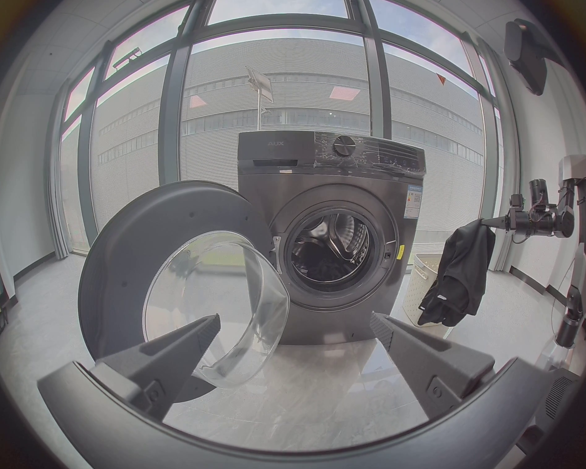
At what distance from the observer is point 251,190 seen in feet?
1.454

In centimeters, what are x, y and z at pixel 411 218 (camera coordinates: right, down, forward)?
(40.0, -5.5, 46.8)

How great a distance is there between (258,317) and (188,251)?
0.837 ft

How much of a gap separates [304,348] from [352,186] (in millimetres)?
698

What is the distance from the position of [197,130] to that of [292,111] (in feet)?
2.295

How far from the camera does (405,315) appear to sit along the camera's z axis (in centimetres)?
77.9

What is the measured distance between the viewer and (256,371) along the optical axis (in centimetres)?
26.3

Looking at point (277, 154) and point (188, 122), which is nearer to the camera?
point (277, 154)

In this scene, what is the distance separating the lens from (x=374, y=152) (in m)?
0.404

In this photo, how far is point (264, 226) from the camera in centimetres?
39.5

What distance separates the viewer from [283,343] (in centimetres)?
64.2

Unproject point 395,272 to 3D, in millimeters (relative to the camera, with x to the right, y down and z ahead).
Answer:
(384, 140, 530)

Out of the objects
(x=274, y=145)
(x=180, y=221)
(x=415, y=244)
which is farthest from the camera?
(x=415, y=244)

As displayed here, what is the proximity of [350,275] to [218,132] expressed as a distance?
4.001 feet

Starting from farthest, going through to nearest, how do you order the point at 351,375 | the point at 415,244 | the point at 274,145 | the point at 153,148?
the point at 415,244
the point at 153,148
the point at 351,375
the point at 274,145

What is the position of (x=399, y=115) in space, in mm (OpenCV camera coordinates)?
(788, -872, 878)

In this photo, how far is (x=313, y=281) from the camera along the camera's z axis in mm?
621

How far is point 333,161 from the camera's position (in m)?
0.410

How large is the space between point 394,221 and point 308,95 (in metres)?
1.017

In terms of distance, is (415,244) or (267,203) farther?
(415,244)

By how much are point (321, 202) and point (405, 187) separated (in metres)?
0.282

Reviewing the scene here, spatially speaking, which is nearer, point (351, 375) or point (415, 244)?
point (351, 375)

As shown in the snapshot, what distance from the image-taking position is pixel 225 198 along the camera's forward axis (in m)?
0.267
